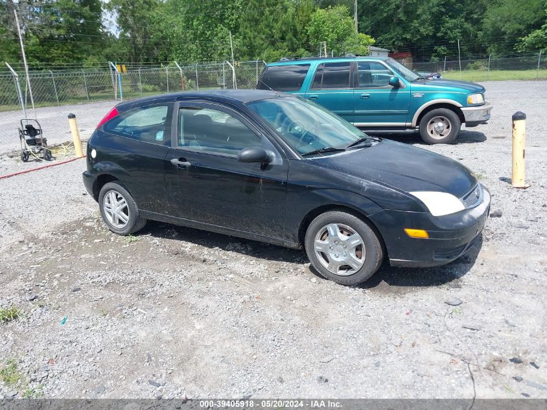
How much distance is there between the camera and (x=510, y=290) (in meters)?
3.98

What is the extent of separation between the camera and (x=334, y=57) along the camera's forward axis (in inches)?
415

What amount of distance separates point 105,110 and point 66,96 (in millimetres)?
6510

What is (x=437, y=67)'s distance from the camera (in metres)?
44.3

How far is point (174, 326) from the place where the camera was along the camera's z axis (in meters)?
3.79

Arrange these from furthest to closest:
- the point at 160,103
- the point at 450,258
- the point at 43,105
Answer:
1. the point at 43,105
2. the point at 160,103
3. the point at 450,258

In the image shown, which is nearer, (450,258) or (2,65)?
(450,258)

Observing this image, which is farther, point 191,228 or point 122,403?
point 191,228

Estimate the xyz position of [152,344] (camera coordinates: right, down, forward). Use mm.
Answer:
(-908, 1051, 3563)

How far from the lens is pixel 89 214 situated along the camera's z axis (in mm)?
6724

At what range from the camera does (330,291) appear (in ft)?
13.7

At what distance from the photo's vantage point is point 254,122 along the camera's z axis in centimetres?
461

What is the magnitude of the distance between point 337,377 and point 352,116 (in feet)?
26.3

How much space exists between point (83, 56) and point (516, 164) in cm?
4233

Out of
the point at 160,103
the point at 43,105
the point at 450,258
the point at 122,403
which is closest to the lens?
the point at 122,403

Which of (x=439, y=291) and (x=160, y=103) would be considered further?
(x=160, y=103)

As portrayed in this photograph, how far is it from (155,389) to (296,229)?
189cm

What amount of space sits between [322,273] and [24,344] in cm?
249

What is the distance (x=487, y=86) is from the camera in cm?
2769

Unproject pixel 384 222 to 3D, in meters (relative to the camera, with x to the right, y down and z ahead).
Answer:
(0.92, 0.14, 3.91)

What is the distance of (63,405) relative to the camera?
3.01 metres

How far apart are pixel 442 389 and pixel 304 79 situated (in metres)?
8.57

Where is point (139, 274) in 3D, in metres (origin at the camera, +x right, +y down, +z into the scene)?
(-1.33, 0.70, 4.72)
